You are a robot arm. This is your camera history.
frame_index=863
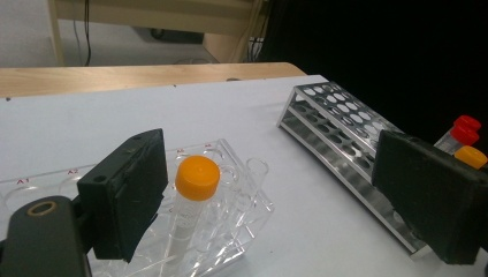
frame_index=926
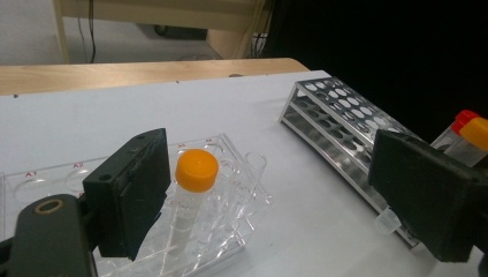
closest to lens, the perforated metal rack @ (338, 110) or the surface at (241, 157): the surface at (241, 157)
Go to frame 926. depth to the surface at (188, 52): 206 centimetres
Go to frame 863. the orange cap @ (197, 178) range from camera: 12 centimetres
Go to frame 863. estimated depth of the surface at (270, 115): 42 centimetres
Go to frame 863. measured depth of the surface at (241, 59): 190 centimetres
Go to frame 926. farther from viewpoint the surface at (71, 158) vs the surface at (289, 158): the surface at (289, 158)
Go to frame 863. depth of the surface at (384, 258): 27 centimetres
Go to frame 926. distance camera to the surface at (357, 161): 31 centimetres
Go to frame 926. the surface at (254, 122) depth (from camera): 38 centimetres
